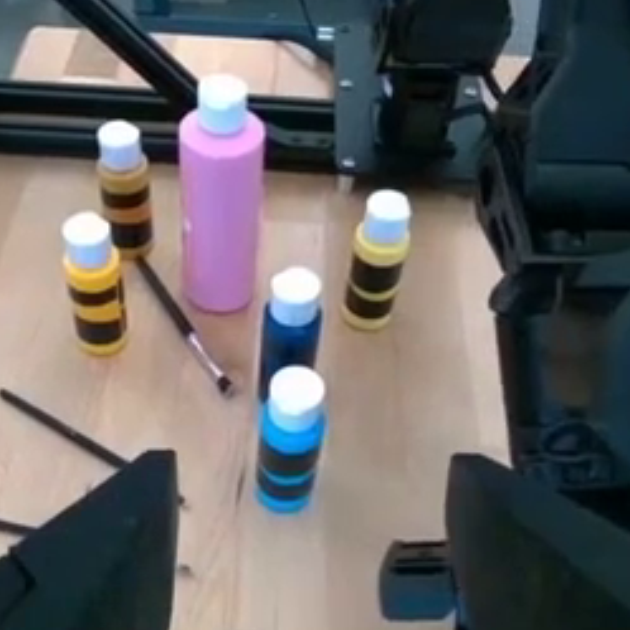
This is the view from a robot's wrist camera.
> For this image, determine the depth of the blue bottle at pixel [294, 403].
Depth: 40.2 cm.
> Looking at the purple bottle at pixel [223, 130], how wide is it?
That'd be about 4.8 cm.
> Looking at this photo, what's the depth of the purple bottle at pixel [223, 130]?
It's 46.0 cm away.
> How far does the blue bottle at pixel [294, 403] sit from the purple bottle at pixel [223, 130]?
I get 16.4 cm.
